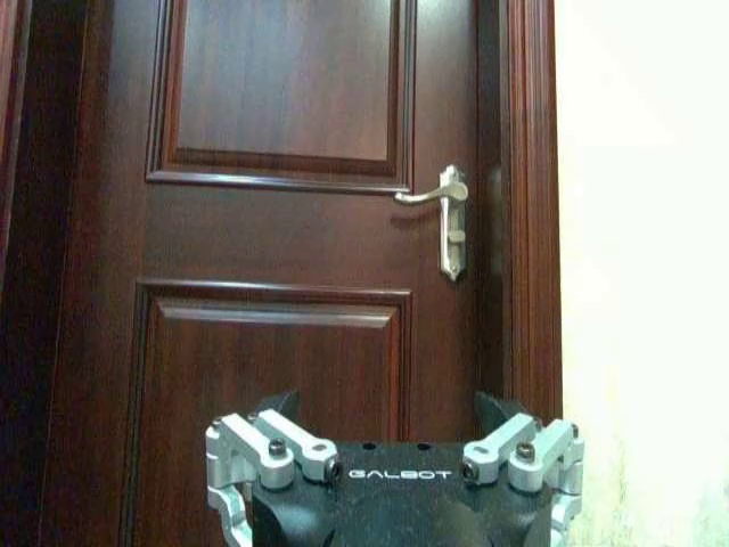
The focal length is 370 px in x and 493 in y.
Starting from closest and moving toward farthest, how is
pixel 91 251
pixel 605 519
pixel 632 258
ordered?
pixel 605 519 → pixel 632 258 → pixel 91 251

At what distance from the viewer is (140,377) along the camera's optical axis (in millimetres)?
577

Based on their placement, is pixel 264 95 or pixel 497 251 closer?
pixel 497 251

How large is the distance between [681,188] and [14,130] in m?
0.95

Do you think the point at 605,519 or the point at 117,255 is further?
the point at 117,255

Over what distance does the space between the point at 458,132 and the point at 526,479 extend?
1.921 feet

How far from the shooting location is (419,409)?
60.0 centimetres

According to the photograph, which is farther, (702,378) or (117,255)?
(117,255)

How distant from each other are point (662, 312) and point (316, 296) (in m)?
0.52

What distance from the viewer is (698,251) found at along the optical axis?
1.790 ft

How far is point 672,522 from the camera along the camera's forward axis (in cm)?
50.5

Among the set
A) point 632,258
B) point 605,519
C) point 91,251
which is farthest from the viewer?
point 91,251

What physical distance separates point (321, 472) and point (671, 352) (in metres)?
0.60

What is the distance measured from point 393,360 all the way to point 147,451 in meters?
0.40

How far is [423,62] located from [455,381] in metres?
0.42

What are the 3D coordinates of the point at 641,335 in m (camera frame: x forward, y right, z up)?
(0.529, 0.387, -0.064)

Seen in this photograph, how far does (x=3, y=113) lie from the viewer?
1.609ft

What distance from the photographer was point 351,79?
2.121 feet

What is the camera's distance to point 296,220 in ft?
2.02

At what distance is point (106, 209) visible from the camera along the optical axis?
1.953ft

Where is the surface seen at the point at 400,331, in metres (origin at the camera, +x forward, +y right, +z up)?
(0.610, 0.047, -0.067)

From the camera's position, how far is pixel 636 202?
54.8 cm

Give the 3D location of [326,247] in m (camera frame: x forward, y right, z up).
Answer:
(0.613, -0.075, 0.036)
